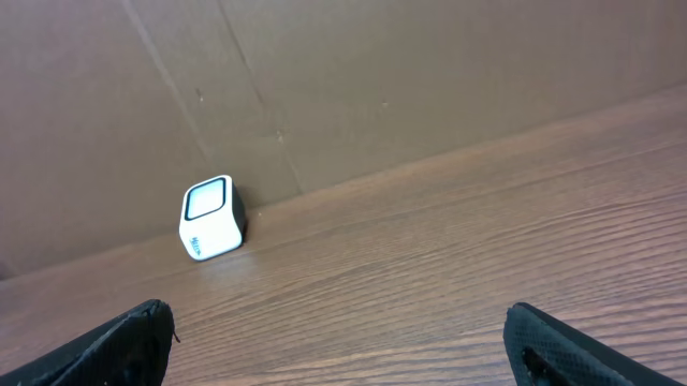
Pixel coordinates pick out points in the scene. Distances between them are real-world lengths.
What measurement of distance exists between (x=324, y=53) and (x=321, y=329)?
41.3 centimetres

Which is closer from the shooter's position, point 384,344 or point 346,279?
point 384,344

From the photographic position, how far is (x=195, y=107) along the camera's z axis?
607 mm

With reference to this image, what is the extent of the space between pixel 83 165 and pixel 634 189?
2.885 ft

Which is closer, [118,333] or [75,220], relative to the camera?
[118,333]

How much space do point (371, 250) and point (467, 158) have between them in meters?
0.249

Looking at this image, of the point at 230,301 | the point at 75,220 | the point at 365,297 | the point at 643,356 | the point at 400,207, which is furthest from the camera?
the point at 75,220

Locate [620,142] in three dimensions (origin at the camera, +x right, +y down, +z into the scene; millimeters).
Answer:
(377, -67, 463)

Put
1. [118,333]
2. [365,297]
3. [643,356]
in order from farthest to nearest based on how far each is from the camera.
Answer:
[365,297]
[643,356]
[118,333]

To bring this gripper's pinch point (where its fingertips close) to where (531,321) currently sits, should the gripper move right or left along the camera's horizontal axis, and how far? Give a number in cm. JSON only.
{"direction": "right", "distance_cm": 4.6}

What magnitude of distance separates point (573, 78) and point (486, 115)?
138 mm

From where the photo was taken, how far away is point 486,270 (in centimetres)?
34.5

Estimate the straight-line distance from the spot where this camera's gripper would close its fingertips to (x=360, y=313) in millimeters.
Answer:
270

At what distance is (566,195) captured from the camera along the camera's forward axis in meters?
0.403

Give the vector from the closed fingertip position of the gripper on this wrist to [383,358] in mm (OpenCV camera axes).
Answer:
(37, 108, 202)

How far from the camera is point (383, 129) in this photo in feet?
1.973

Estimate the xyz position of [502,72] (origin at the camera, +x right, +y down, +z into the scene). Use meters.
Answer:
(0.257, -0.189, 0.546)

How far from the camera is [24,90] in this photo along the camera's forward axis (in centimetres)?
61.5

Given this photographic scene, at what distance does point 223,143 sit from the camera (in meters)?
0.634

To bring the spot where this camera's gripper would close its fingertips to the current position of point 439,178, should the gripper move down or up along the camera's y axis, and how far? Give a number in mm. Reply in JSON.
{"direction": "up", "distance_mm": 55}

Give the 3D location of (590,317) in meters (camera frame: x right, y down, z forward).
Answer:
(0.194, 0.098, 0.267)

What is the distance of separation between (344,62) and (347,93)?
49 mm

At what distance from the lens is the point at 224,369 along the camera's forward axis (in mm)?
344

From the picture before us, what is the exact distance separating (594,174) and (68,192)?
0.917 metres

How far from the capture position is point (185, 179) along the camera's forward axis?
0.675 meters

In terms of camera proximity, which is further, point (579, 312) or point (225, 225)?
point (225, 225)

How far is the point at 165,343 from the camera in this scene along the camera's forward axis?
92 mm
